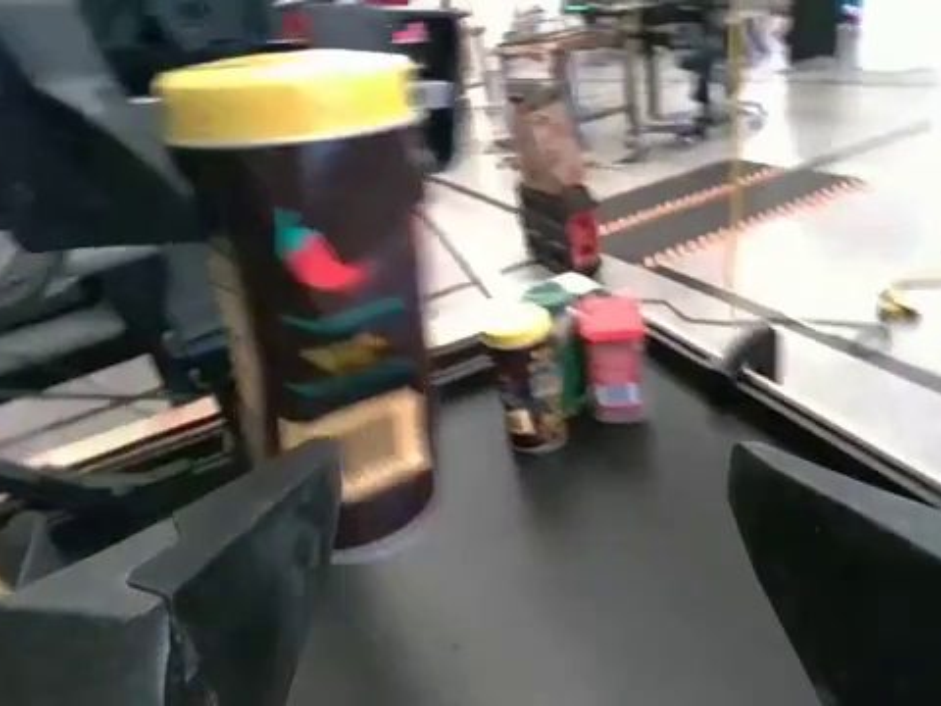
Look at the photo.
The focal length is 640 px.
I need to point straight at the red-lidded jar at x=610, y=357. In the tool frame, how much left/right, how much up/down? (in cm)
Right: 8.9 cm, then down: 12.0 cm
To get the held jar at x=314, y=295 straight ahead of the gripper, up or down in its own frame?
Up
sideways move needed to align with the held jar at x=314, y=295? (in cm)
Left: 4.5 cm
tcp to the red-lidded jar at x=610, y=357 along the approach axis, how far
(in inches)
Approx. 14.8 in
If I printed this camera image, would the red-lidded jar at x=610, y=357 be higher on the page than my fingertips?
Yes
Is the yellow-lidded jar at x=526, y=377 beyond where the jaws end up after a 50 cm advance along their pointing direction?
No
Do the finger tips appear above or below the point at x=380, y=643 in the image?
Above
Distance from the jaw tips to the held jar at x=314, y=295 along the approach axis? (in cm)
Approx. 3.1 cm
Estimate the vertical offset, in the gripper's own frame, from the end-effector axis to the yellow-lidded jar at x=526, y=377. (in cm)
Down: 12.9 cm
